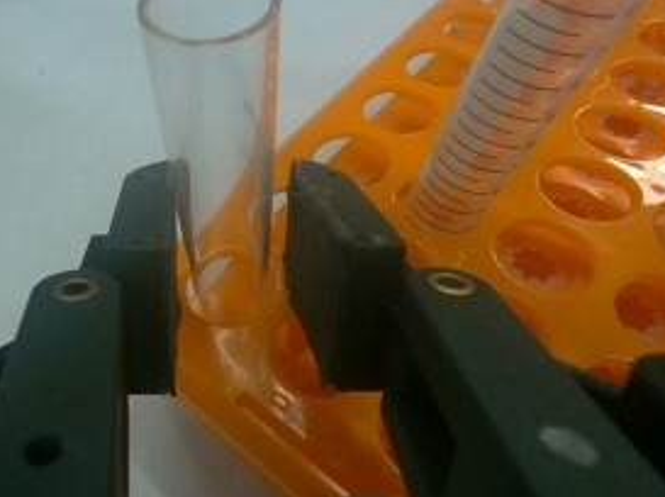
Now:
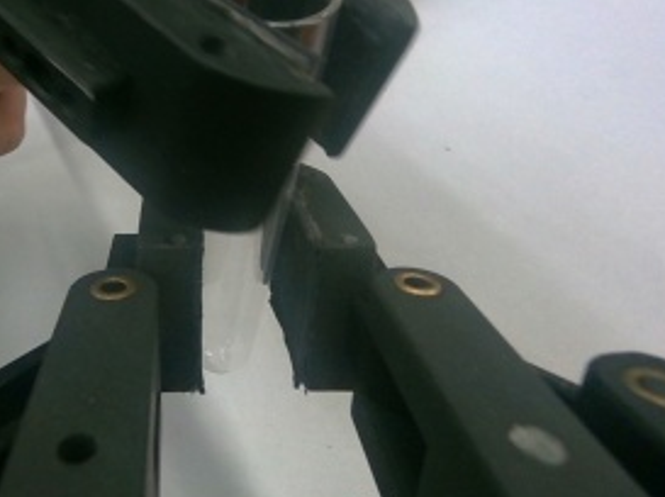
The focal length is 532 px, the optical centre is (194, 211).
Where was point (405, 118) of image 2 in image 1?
[13, 52]
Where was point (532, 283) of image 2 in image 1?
[83, 159]
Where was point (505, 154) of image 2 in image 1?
[87, 67]
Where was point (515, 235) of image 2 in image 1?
[79, 126]
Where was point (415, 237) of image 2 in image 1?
out of view
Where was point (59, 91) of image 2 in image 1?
moved
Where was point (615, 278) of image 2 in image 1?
[145, 143]
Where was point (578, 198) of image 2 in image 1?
[133, 90]
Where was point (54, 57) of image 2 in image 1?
moved
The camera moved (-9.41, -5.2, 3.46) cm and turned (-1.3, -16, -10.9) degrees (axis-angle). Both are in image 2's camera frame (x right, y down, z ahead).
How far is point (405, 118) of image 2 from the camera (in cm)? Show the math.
Same point in image 1: (13, 52)
Lens distortion: small
Corrected for the turn = (13, 52) rotated by (1.3, 16, 10.9) degrees = (199, 30)
Disparity in x = 199 - 405 = -206 px
Pixels from centre = 199 - 194 = 5 px
Depth = (focal length · move right - pixels from centre · move ahead) / disparity = (532 · (-9.41) - 5 · 3.46) / (-206) = (-5006.12 - 17.3) / (-206) = -5023.42 / (-206) = 24.4 cm
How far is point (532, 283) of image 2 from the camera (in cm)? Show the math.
Same point in image 1: (83, 159)
Lens distortion: small
Corrected for the turn = (83, 159) rotated by (1.3, 16, 10.9) degrees = (245, 142)
Disparity in x = 245 - 532 = -287 px
Pixels from centre = 245 - 194 = 51 px
Depth = (focal length · move right - pixels from centre · move ahead) / disparity = (532 · (-9.41) - 51 · 3.46) / (-287) = (-5006.12 - 176.46) / (-287) = -5182.58 / (-287) = 18.1 cm
